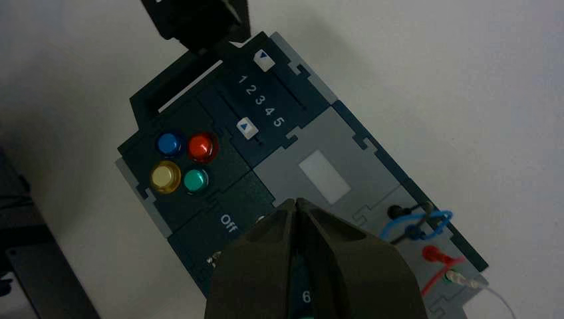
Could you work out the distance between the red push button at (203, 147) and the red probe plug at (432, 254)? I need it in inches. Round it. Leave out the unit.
9
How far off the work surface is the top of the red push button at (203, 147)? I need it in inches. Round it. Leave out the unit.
4
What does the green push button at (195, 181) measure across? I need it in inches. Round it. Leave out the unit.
1
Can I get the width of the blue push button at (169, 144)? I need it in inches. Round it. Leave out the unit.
1
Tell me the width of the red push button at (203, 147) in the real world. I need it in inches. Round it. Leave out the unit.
1
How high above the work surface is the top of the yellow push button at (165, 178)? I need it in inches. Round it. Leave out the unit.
4
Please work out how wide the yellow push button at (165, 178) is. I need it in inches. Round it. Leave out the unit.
1
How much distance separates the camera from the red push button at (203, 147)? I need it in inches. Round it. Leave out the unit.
11
